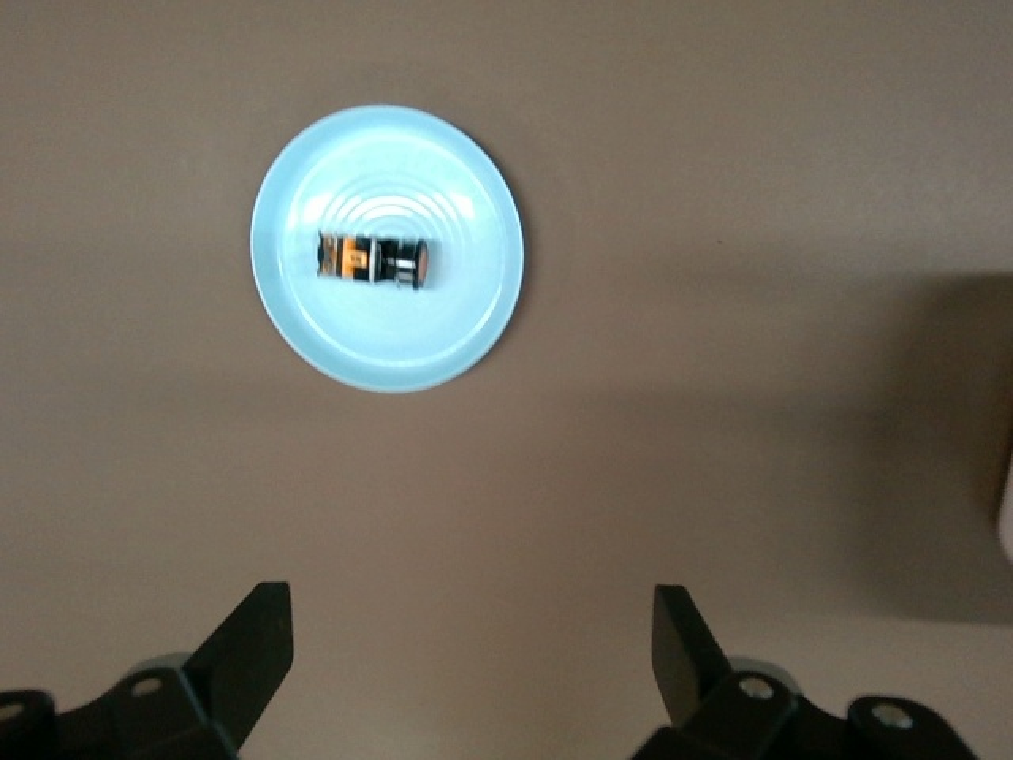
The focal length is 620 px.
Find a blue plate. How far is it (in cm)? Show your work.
Pixel: (374, 170)
Edges: (386, 106), (386, 390)
Size in the image = 390 - 106 = 284 px
Physical size ~ 18.5 cm
Distance from the camera = focal length * physical size / size in the image = 620 * 18.5 / 284 = 40.4 cm
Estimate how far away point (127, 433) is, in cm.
47.3
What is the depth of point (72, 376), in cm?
46.6
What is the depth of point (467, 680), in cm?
50.2
